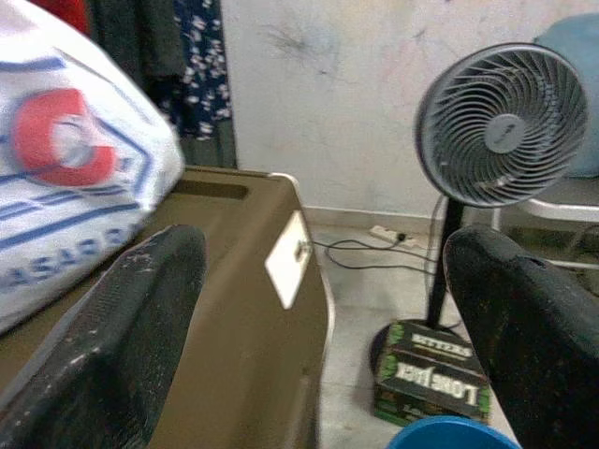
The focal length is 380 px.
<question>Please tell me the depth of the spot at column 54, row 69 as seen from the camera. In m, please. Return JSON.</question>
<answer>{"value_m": 0.210}</answer>
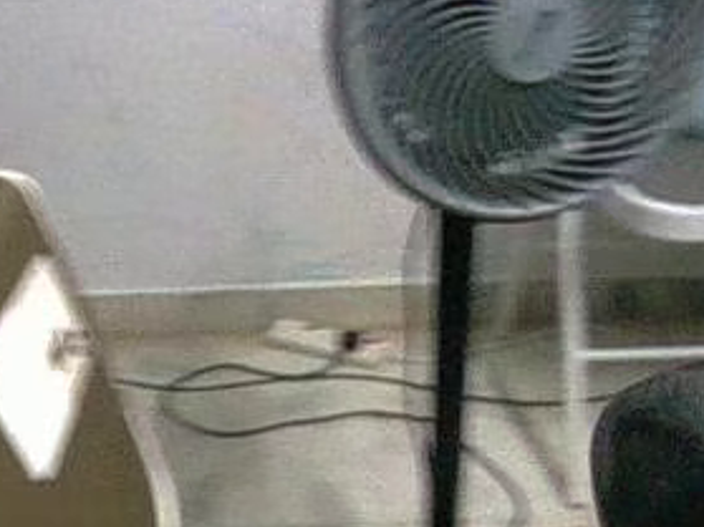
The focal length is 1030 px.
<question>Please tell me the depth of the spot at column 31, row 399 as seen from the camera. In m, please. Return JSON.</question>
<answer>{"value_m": 0.354}</answer>
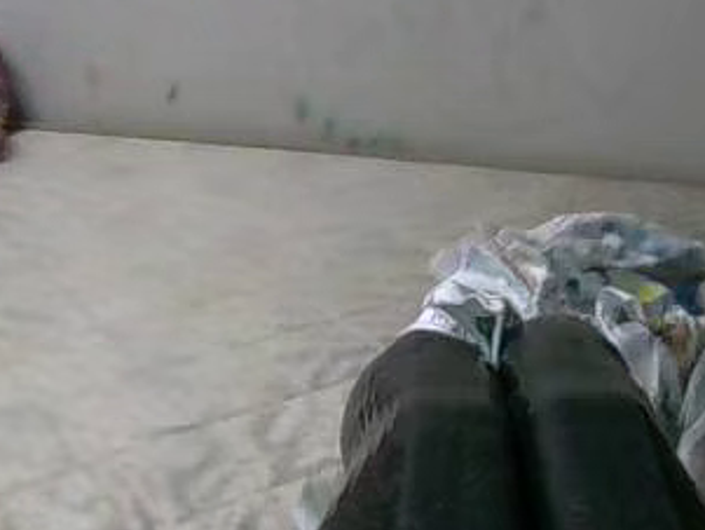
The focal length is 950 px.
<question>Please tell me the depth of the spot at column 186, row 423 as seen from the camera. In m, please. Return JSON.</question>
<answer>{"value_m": 0.739}</answer>
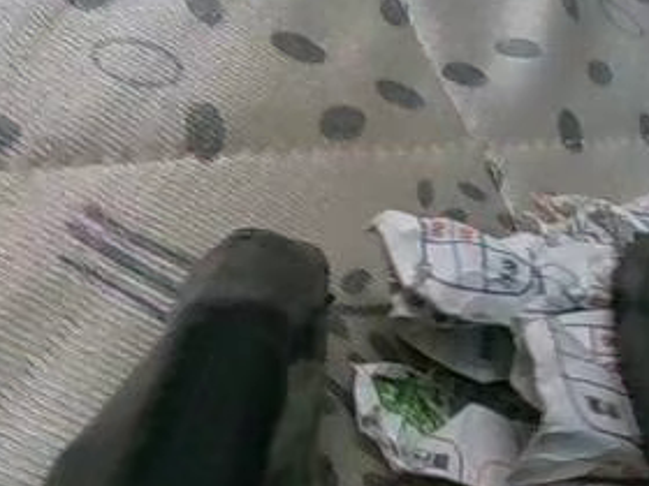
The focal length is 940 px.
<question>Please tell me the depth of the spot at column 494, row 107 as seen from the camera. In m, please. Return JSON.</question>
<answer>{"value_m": 0.139}</answer>
